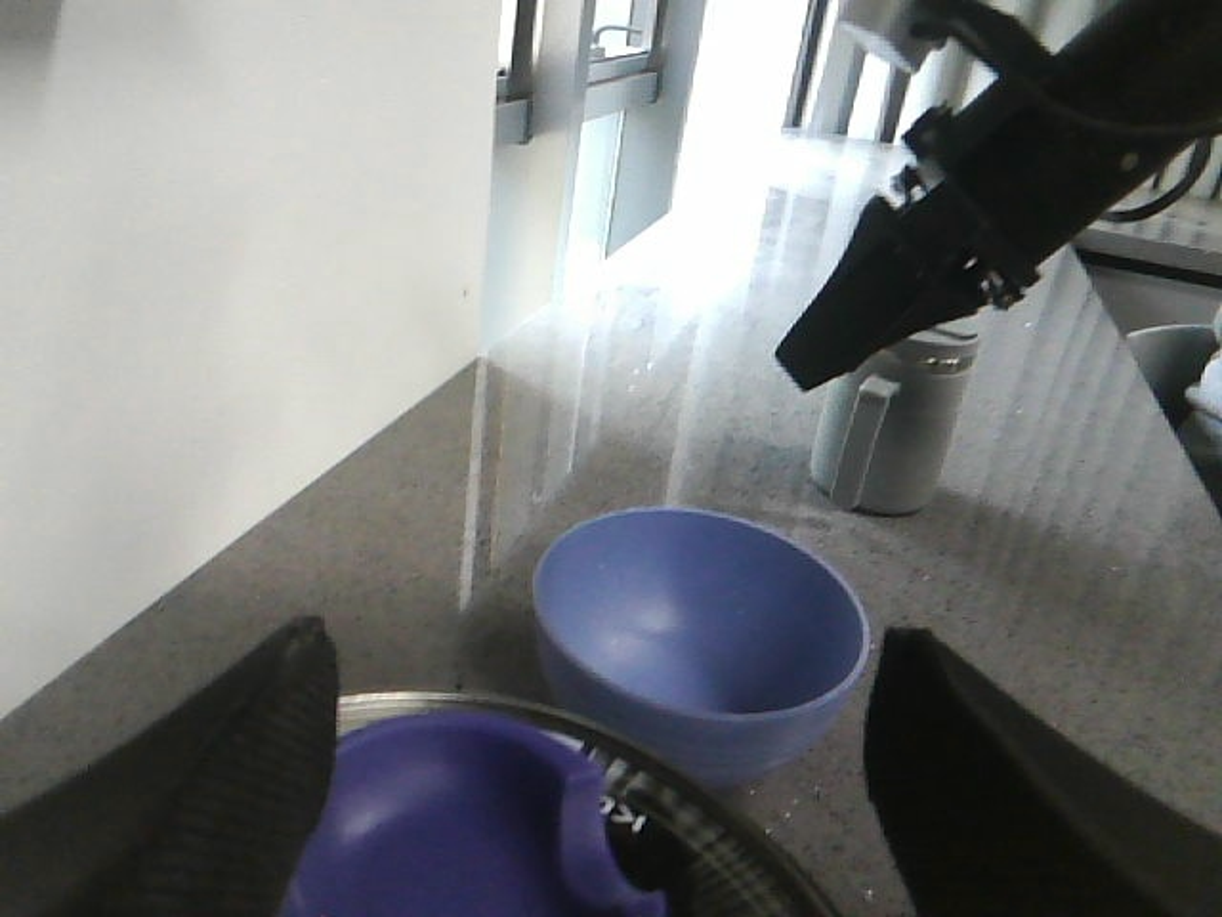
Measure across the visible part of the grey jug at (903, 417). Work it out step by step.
Physical size ≈ 8.1 cm
Opposite edges: (831, 395), (951, 432)
Apparent size = √((951 - 831)² + (432 - 395)²) = 126 px
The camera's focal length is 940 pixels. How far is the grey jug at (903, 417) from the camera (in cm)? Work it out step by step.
Depth = focal length · physical size / apparent size = 940 · 8.1 / 126 = 60.4 cm
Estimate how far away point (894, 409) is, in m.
0.599
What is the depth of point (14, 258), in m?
0.342
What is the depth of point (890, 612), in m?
0.534
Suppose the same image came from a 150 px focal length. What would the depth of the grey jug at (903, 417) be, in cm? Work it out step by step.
Depth = focal length · physical size / apparent size = 150 · 8.1 / 126 = 9.6 cm
